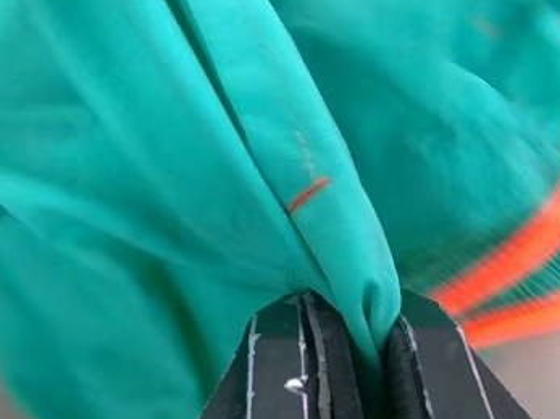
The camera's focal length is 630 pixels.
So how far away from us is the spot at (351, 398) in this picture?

6.6 cm

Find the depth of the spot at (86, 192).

11.8 cm

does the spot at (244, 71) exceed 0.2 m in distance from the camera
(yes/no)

no

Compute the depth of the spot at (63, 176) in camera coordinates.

12.1 cm

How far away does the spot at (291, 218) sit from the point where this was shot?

8.2 cm

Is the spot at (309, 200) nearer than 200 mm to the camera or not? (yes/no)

yes

